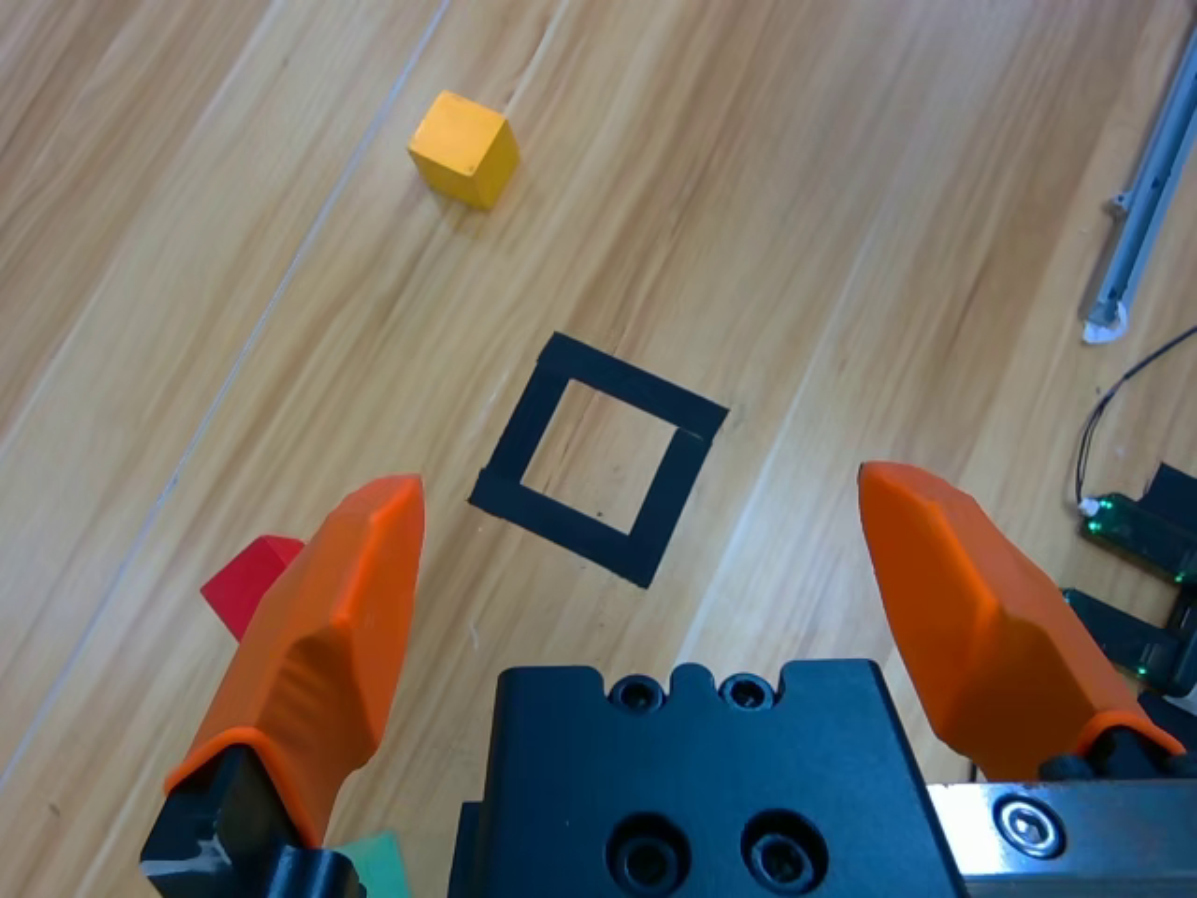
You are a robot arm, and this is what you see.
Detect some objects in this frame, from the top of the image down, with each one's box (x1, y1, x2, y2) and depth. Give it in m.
metal rail: [1085, 28, 1197, 342], 0.371 m
orange cube: [408, 92, 518, 210], 0.377 m
black tape square: [469, 333, 728, 587], 0.371 m
green circuit board: [1081, 494, 1197, 584], 0.344 m
red cube: [200, 535, 305, 642], 0.341 m
metal rail: [930, 780, 1197, 898], 0.064 m

